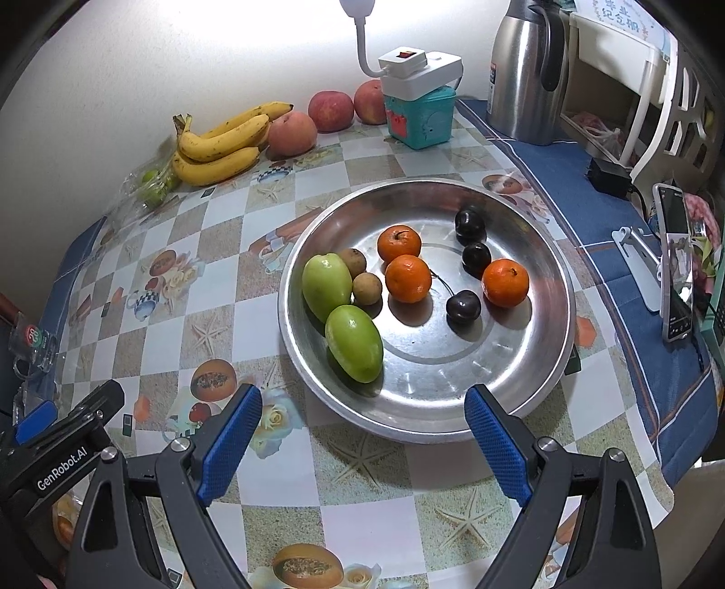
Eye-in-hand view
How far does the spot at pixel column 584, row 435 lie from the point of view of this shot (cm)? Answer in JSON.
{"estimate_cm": 15.1}
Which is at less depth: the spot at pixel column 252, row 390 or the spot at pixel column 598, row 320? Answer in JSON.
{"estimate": "spot at pixel column 252, row 390"}
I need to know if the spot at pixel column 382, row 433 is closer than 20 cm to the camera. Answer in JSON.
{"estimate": true}
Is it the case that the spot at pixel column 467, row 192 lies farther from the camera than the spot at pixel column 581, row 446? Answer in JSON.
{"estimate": true}
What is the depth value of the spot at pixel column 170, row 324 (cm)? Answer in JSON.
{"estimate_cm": 25.5}
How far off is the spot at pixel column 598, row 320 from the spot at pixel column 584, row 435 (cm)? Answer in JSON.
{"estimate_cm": 10.7}
